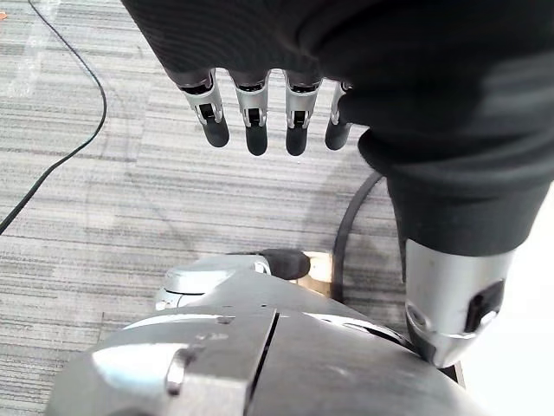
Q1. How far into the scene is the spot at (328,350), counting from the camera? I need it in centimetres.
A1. 9.7

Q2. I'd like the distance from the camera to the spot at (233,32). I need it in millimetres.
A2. 71

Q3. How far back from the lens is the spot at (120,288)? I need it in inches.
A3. 21.7

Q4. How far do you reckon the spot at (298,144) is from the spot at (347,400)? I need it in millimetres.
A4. 167

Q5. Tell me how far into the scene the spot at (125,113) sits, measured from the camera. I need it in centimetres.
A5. 62.5

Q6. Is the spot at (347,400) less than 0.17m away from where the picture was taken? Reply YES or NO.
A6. YES

